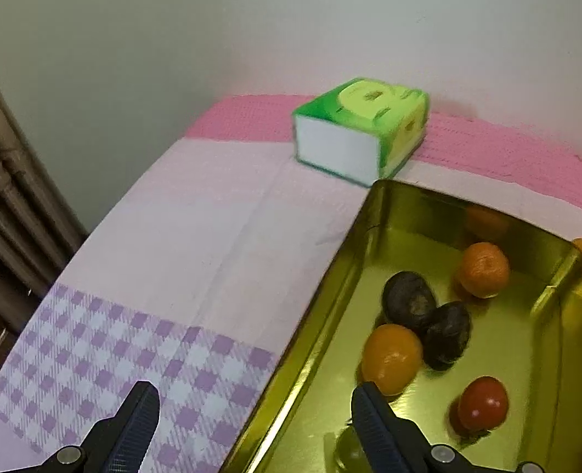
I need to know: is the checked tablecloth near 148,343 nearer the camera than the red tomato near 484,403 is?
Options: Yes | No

No

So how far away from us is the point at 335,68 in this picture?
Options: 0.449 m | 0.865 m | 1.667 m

0.449 m

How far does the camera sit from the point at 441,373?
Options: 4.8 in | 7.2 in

7.2 in

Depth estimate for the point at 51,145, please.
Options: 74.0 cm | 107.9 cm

74.0 cm

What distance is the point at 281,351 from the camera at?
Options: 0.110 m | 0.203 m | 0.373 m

0.203 m

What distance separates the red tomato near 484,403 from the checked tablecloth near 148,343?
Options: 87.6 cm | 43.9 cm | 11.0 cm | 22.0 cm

22.0 cm

